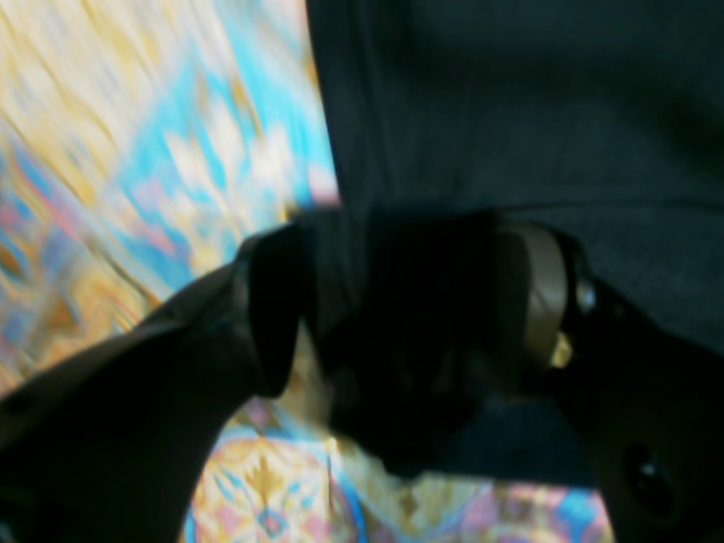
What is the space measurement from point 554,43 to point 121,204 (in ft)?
0.547

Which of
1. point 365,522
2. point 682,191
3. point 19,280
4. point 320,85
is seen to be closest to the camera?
point 682,191

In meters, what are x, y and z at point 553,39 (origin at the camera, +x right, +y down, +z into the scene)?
(0.056, -0.068, 0.114)

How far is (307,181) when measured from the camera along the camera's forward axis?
0.146 meters

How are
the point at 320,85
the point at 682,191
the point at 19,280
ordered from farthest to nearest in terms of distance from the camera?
the point at 19,280 > the point at 320,85 > the point at 682,191

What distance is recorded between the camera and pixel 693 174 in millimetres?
111

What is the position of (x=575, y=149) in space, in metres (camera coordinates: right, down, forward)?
(0.066, -0.037, 0.119)

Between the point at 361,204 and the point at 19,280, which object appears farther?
the point at 19,280

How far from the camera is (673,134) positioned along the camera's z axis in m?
0.109

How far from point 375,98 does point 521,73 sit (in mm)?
45

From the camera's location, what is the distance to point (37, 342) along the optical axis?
202mm

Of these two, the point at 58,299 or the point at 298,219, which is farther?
the point at 58,299

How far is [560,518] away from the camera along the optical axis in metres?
0.140

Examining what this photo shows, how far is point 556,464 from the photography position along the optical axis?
0.137m

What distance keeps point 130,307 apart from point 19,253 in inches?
2.30

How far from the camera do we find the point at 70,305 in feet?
0.629

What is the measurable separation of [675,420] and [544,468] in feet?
0.316

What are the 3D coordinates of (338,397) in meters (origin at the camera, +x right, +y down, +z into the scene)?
(-0.008, 0.047, 0.155)

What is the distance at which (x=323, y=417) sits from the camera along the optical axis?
16.3cm

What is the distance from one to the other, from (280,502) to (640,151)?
0.189 meters

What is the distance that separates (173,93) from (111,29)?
33 millimetres

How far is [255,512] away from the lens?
0.183m

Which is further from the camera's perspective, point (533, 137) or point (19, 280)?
point (19, 280)
